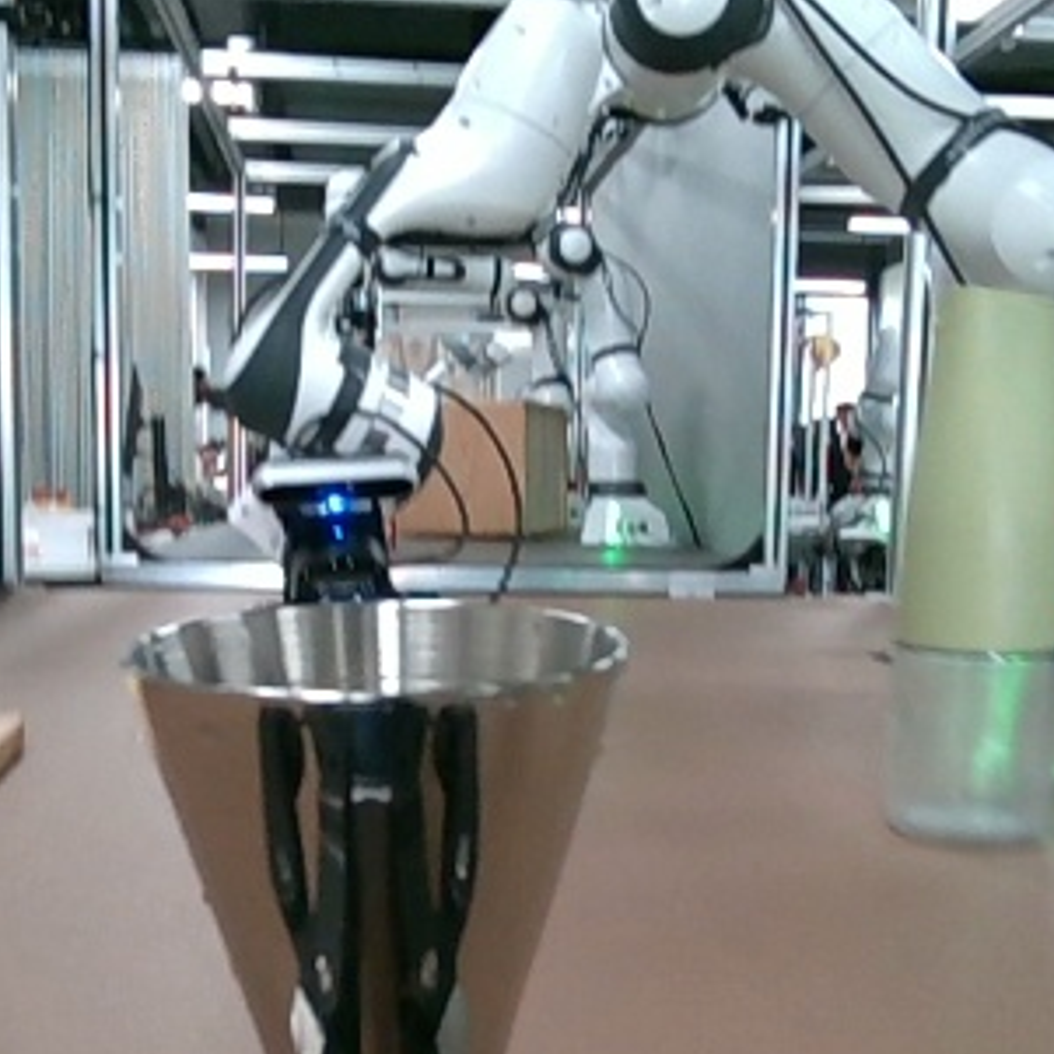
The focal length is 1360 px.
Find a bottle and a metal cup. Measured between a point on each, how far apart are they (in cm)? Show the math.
Bottle: at (978, 565), depth ~ 56.3 cm
Metal cup: at (372, 835), depth ~ 10.6 cm
Difference across the image ~ 22.1 cm
Depth difference = 56.3 - 10.6 = 45.7 cm
Total distance = sqrt(difference across the image**2 + depth difference**2) = sqrt(22.1**2 + 45.7**2) = 50.8 cm
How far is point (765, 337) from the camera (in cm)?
258.3
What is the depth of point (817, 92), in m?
1.043
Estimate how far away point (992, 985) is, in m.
0.415
